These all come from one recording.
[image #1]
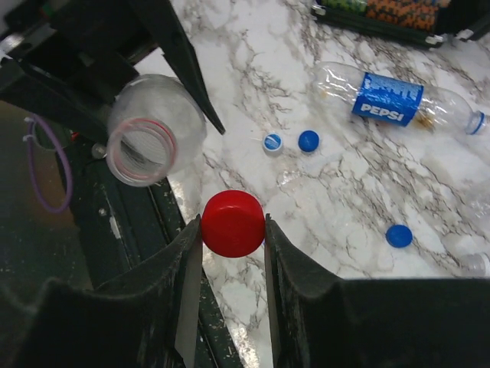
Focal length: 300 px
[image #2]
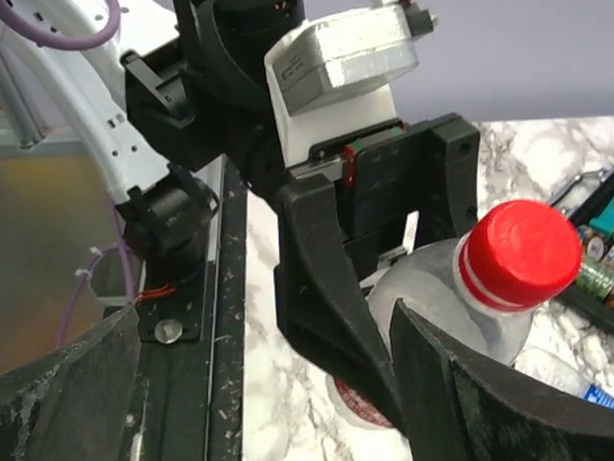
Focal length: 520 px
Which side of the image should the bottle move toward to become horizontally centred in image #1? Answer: right
